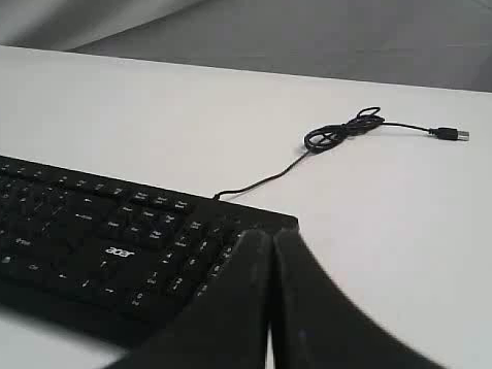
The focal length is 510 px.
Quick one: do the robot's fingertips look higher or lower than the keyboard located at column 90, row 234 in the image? lower
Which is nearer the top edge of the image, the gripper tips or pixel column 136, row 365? the gripper tips
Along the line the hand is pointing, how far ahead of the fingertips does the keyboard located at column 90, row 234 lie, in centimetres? approximately 24.5 centimetres
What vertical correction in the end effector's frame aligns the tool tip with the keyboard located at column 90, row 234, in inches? down 4.8 inches
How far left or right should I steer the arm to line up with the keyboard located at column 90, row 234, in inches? left 5.2 inches
